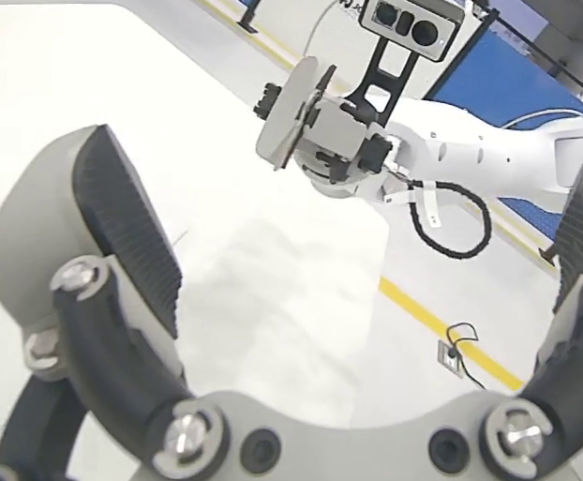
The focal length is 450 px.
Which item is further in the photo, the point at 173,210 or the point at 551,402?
the point at 173,210

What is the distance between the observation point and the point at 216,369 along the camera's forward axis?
40.4cm

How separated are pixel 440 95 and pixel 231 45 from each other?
1.620 m

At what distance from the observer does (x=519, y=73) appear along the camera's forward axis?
3.001m

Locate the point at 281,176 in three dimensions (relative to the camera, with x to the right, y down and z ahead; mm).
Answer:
(-15, -93, 668)

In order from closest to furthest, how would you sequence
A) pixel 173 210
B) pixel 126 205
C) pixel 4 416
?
pixel 126 205 < pixel 4 416 < pixel 173 210

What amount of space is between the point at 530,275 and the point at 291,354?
3.231 metres

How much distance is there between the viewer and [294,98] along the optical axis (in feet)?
0.713

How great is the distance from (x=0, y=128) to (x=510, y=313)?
2.671 metres

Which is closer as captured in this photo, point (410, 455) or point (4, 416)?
point (410, 455)

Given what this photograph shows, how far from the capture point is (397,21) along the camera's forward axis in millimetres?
273

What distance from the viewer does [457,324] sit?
2.139 m

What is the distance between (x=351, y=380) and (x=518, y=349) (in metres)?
2.176

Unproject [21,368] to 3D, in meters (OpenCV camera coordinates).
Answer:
(-0.167, 0.077, 0.321)

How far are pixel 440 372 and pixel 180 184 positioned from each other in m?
1.617

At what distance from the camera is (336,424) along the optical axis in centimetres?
43.9

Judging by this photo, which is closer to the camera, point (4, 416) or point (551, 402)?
point (551, 402)

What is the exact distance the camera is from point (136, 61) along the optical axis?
2.105ft

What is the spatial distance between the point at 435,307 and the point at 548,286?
1629mm

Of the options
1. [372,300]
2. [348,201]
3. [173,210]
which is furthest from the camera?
[348,201]

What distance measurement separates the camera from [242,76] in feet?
9.303

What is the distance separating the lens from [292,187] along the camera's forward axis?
0.666 m

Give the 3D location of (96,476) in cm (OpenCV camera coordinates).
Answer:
(-11.4, 13.8, 31.1)
